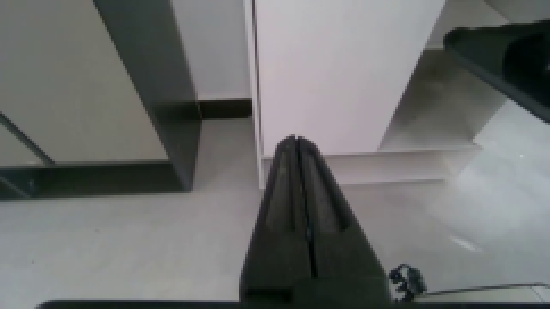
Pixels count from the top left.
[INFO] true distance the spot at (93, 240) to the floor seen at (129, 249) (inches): 3.3
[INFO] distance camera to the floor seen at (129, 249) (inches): 23.2
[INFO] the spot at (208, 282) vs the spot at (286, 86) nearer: spot at (286, 86)
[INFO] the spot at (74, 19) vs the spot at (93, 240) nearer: spot at (74, 19)
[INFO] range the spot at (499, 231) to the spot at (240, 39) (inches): 28.3
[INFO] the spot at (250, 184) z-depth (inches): 27.0
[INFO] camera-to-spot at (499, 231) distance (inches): 24.3
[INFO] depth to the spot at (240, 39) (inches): 25.2
